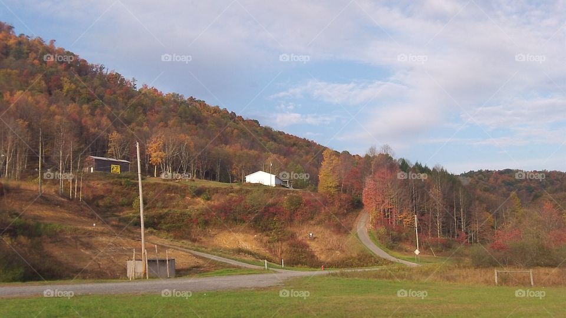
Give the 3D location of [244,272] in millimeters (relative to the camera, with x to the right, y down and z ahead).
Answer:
(-3120, 9361, 37969)

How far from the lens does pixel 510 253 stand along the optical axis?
3656cm

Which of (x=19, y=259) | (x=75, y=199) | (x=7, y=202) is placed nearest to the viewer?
(x=19, y=259)

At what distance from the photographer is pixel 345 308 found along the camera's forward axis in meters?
14.4

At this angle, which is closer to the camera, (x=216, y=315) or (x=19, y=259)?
(x=216, y=315)

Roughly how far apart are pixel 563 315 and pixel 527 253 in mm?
25697

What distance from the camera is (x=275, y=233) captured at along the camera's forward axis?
248 feet

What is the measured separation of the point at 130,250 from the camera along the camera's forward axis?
4772cm

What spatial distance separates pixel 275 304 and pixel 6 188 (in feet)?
196

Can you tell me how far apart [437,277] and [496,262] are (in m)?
8.01

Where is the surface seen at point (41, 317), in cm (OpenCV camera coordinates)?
(-591, 389, 1133)

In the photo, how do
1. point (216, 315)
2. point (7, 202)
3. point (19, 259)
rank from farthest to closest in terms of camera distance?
point (7, 202)
point (19, 259)
point (216, 315)

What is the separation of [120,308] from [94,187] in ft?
236

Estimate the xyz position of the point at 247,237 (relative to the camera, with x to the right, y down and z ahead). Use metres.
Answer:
(-5.51, 12.26, 72.62)

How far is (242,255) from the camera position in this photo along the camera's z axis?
56.5 m

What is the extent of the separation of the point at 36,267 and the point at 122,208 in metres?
41.9

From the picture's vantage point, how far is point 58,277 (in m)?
35.7

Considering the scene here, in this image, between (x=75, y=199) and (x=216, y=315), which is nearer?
(x=216, y=315)

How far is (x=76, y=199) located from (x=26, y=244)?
3384 centimetres

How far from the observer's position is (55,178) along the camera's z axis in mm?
77125

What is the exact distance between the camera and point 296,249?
6969 centimetres

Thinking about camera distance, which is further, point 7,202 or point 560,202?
point 560,202

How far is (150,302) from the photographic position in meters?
15.1
